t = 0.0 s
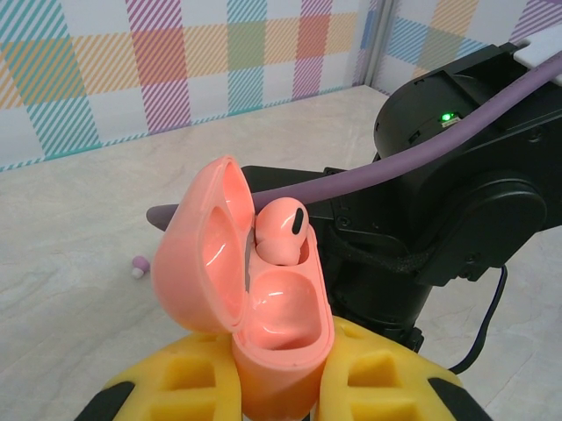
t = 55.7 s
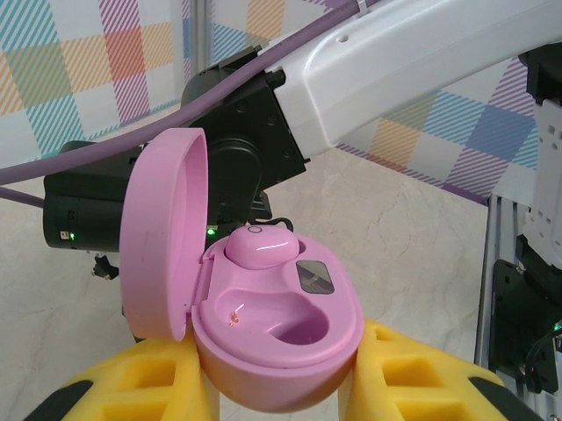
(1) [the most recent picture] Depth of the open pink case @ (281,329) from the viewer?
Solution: Looks like 79 mm.
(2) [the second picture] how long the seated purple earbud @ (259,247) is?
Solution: Probably 21 mm.
